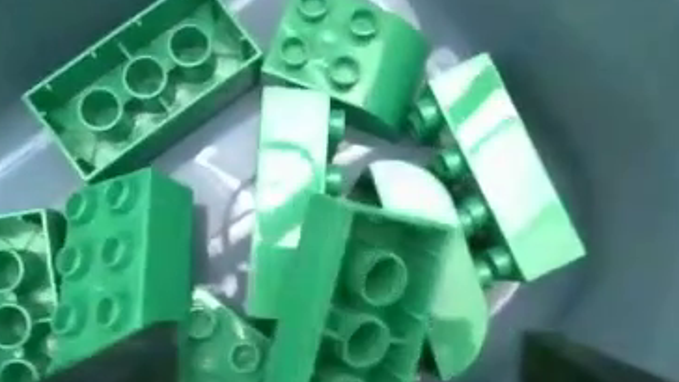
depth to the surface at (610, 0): 15.0 cm
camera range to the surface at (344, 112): 17.2 cm
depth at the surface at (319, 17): 17.4 cm
